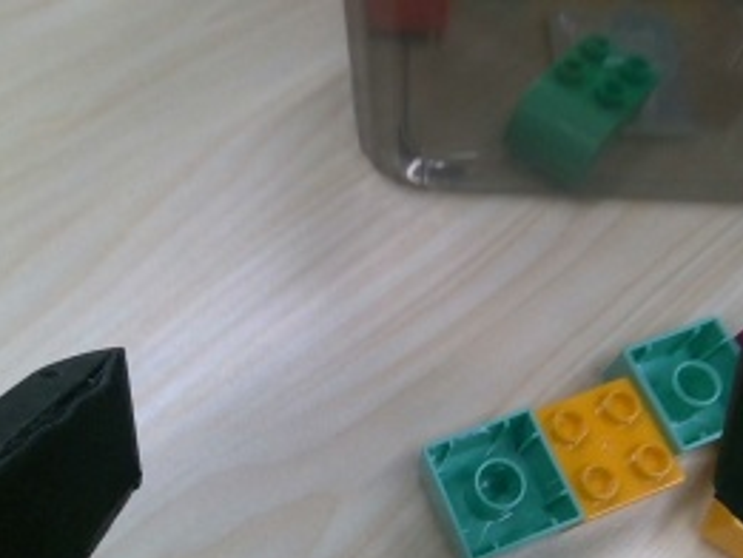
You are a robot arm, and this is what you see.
The estimated width of the green brick near (585, 106) is 3.2 centimetres.
Given the green brick near (585, 106) and the teal brick near (493, 485), the farther one from the lens is the green brick.
The physical length of the green brick near (585, 106) comes to roughly 5.3 centimetres.
